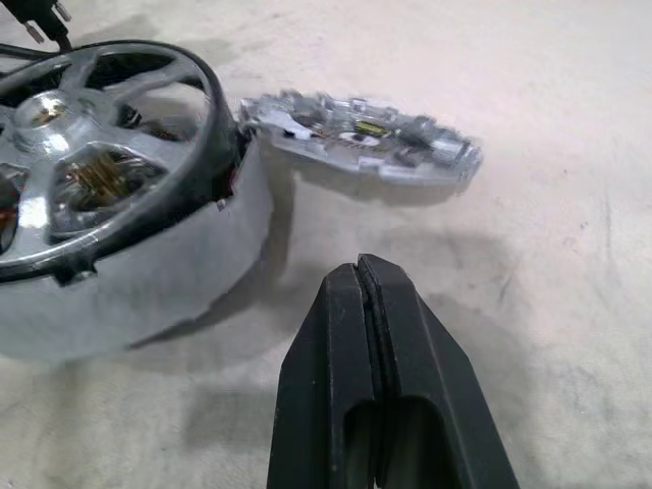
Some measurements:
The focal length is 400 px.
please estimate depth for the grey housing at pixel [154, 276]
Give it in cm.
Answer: 9.3 cm
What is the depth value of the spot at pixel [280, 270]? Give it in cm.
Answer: 12.5 cm
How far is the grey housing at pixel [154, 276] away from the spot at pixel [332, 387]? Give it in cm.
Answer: 5.5 cm
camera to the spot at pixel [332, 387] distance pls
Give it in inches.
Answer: 2.3 in
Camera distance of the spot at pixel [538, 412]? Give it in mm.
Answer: 97 mm
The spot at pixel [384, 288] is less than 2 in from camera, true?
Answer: no
